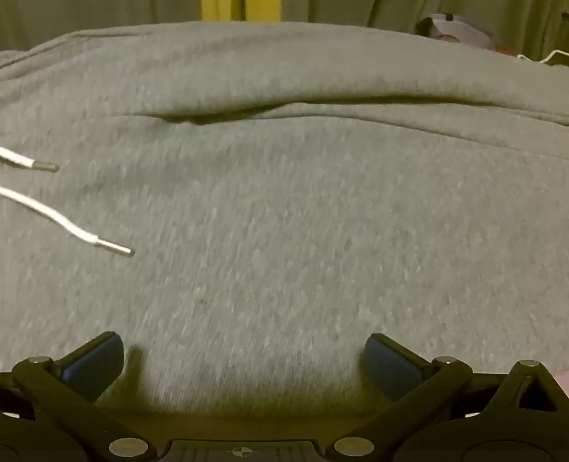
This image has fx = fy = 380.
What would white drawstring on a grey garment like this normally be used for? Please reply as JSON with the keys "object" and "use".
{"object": "white drawstring", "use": "tightening or loosening the opening of a garment"}
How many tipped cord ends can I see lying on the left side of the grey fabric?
Two cord ends
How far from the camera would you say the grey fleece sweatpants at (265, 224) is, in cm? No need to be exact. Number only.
22
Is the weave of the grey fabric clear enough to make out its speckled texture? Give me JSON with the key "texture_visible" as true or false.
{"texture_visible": true}
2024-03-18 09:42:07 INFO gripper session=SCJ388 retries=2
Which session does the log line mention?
The log line gives the session as SCJ388.
